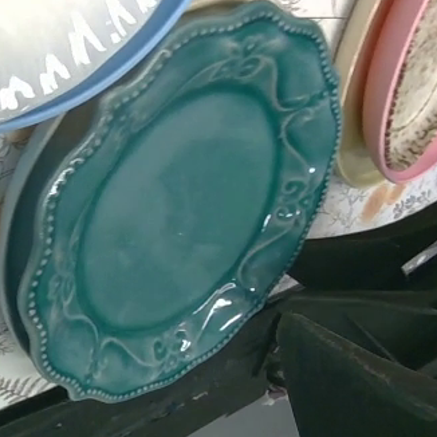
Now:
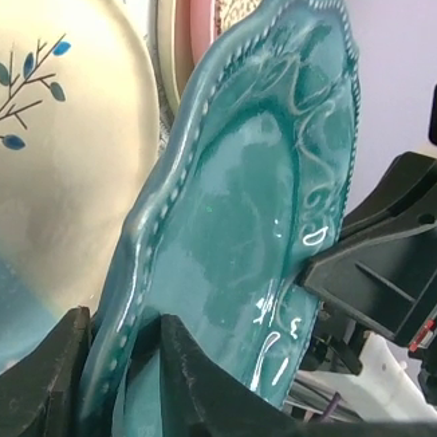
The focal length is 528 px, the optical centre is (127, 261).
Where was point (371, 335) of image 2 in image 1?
out of view
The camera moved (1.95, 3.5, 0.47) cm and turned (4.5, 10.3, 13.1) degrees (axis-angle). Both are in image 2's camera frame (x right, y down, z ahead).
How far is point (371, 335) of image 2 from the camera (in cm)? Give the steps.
Same point in image 1: out of view, so can't triangulate
Estimated depth ≈ 48.2 cm
